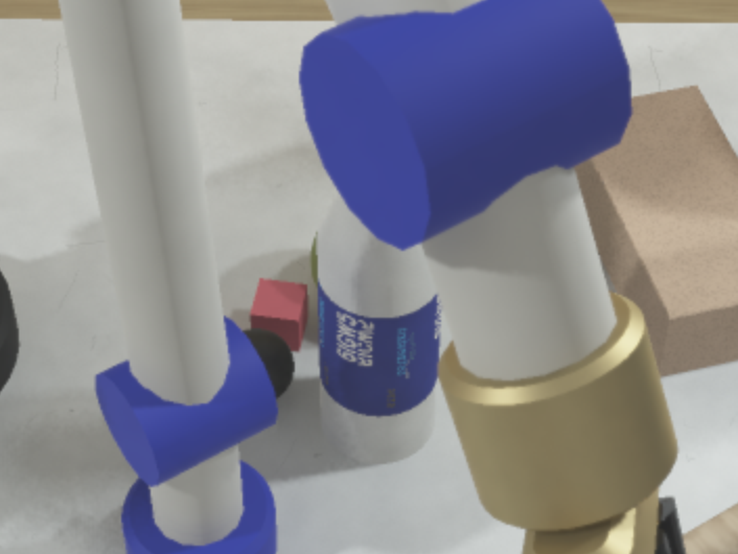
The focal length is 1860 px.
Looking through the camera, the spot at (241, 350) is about 0.81 metres away.
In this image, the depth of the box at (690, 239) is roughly 0.99 metres.
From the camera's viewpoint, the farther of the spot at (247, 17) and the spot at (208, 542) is the spot at (247, 17).
